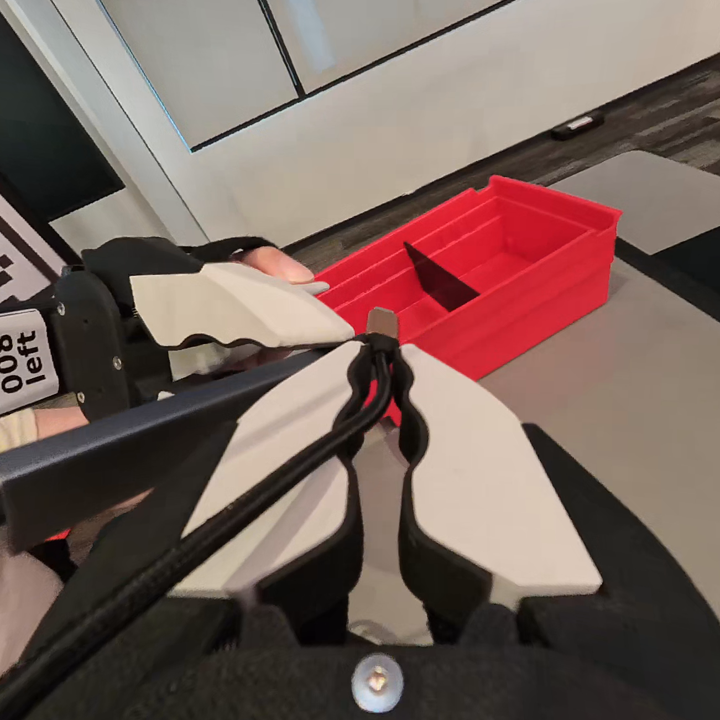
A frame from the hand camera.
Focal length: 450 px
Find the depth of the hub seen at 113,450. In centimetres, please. Around 9.3 cm.
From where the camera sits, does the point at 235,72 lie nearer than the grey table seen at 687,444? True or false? False.
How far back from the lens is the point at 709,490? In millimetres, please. Around 294 mm.
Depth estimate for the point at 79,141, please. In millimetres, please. Around 1225 mm.
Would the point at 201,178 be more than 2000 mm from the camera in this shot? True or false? True.
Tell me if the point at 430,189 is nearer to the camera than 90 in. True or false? False.
